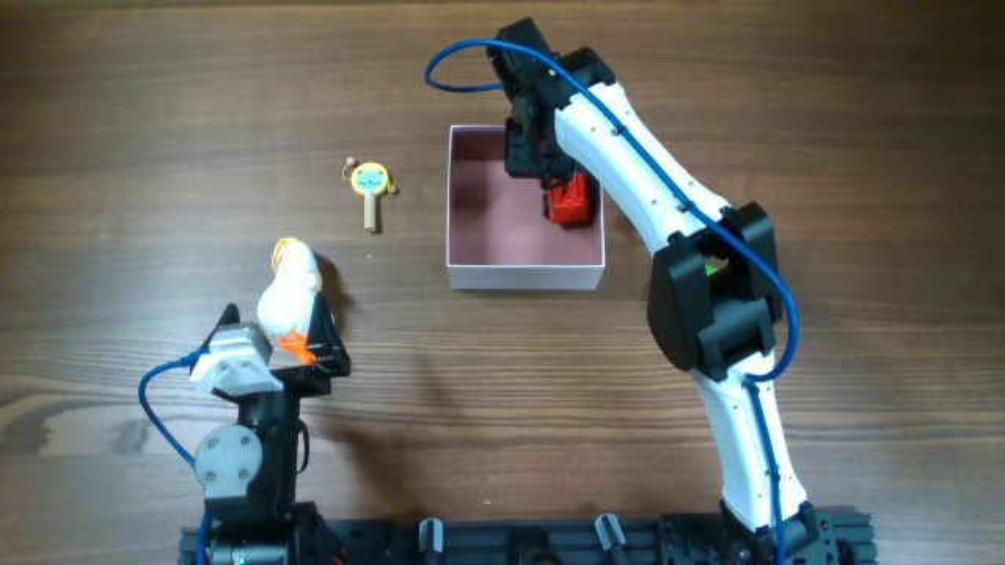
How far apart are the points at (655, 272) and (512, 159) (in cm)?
32.4
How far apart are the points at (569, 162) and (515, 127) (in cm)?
7.4
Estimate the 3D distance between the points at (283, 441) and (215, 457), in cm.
8.9
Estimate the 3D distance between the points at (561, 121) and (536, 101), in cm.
3.6
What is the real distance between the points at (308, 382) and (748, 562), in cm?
46.1
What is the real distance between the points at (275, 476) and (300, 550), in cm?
7.2
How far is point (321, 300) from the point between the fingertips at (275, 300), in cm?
5.5
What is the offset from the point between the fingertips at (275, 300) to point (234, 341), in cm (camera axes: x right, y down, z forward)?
-4.3, 4.3, 0.1
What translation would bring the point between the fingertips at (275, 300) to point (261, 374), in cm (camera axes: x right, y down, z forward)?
0.5, 7.0, -6.0
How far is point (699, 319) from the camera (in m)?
0.552
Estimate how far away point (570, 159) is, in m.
0.827
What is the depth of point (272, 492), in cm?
63.9
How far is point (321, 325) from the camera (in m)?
0.704
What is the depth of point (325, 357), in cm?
70.3
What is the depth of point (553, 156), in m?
0.782
